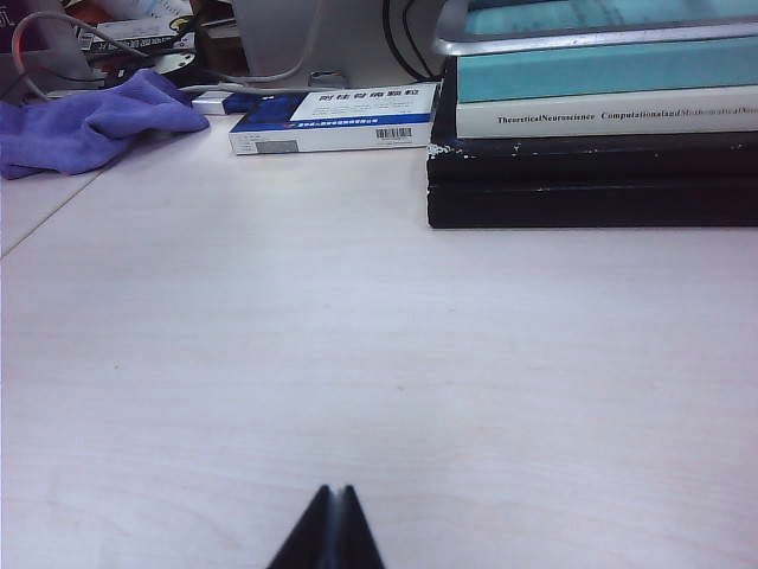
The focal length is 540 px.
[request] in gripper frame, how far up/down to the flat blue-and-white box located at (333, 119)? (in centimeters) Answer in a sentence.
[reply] Go 4.8 centimeters down.
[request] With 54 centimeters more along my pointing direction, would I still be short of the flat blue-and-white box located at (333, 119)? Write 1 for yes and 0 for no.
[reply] 0
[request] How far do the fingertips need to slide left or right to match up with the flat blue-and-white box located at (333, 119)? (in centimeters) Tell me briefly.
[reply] Best guess: 4.8 centimeters left.
